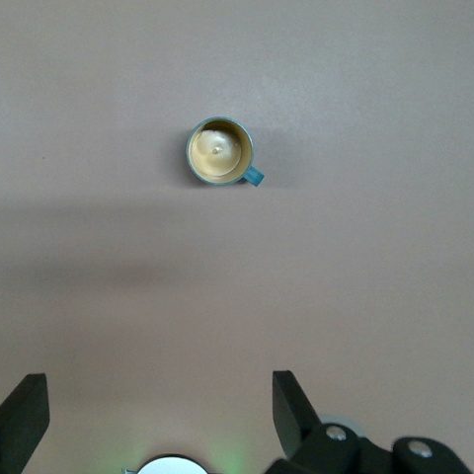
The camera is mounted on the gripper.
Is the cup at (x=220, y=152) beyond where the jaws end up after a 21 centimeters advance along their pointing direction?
yes
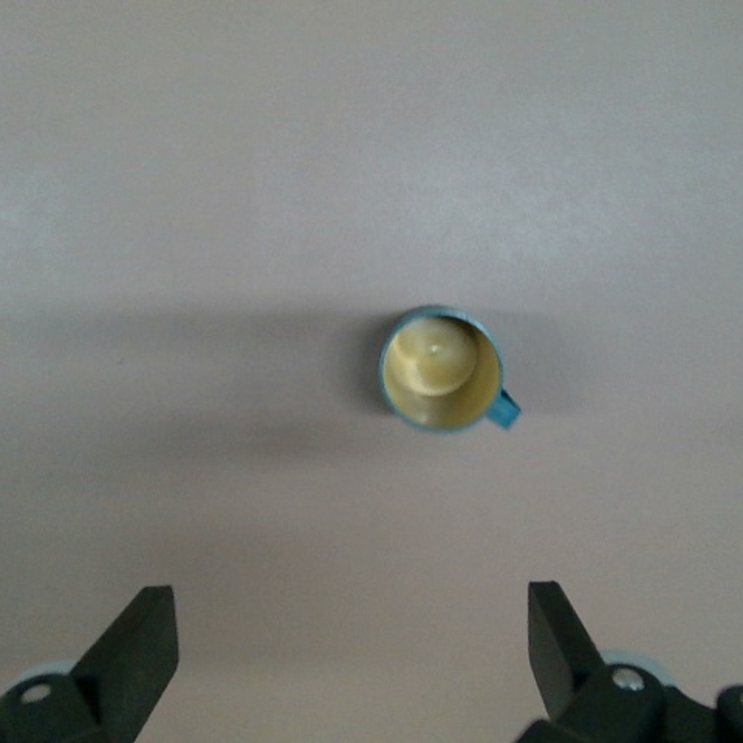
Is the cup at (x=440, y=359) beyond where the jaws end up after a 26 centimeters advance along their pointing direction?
yes
